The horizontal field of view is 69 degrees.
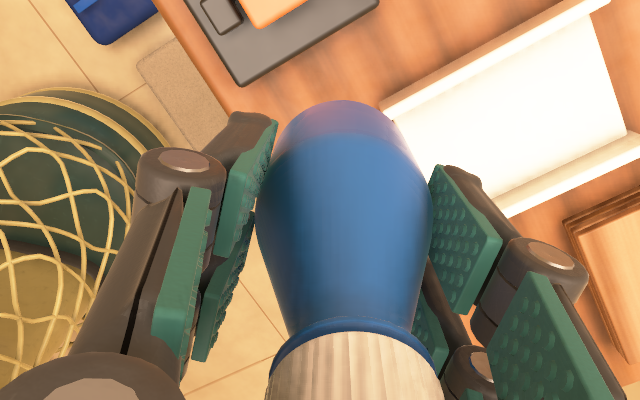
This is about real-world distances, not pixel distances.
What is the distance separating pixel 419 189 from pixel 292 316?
0.051m

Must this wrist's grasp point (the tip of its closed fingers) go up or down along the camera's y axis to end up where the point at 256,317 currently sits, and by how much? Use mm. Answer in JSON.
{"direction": "down", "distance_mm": 356}

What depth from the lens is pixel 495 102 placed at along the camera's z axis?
365 millimetres

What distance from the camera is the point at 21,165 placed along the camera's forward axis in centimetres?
102.7

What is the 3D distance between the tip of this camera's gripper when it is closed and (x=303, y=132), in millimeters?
34

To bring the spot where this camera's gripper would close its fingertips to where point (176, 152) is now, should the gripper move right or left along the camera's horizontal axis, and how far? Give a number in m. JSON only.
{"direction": "left", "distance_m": 0.031}

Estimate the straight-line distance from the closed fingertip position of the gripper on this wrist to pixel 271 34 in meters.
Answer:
0.242

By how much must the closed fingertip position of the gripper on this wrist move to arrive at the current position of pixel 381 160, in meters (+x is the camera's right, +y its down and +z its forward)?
(0.011, -0.022, -0.012)

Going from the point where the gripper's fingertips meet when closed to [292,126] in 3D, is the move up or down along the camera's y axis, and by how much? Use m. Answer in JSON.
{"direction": "up", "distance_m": 0.037}

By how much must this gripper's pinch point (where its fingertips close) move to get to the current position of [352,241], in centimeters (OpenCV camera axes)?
(0.2, -0.4, -3.6)

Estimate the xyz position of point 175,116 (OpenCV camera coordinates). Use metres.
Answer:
(-0.365, -0.211, 1.169)

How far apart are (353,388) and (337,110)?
0.105 meters

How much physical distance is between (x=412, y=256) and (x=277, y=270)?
29 millimetres

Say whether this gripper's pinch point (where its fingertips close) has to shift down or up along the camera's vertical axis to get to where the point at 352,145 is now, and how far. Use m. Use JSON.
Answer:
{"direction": "up", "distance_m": 0.026}

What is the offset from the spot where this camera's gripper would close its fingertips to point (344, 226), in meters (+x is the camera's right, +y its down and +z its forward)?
(0.001, -0.007, -0.033)

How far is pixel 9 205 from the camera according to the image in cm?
106.7

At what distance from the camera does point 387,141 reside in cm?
12.7

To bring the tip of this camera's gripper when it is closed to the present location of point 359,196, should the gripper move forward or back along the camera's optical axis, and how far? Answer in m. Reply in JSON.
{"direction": "back", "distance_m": 0.025}

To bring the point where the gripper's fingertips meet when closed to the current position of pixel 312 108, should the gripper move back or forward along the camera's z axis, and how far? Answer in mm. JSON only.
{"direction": "forward", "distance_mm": 33}

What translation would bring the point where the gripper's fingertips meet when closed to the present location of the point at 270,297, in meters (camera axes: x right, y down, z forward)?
(-0.156, 0.287, 1.292)
